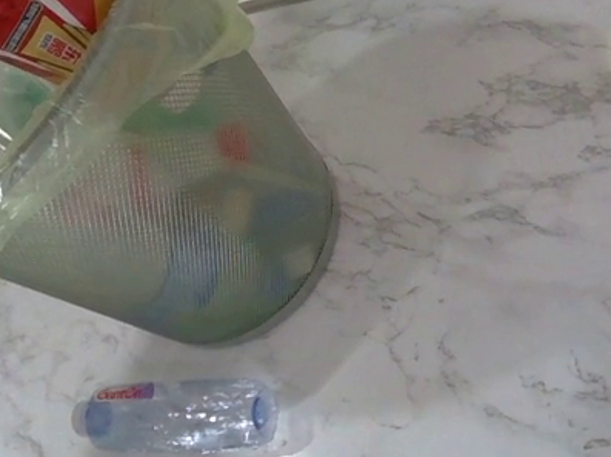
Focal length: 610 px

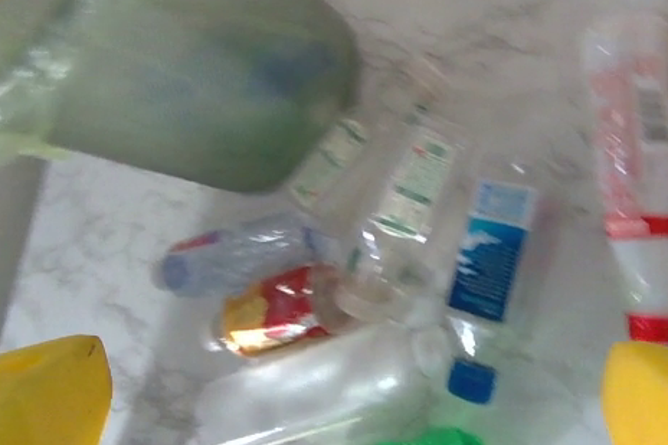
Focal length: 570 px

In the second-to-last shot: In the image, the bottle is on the left.
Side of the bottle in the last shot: left.
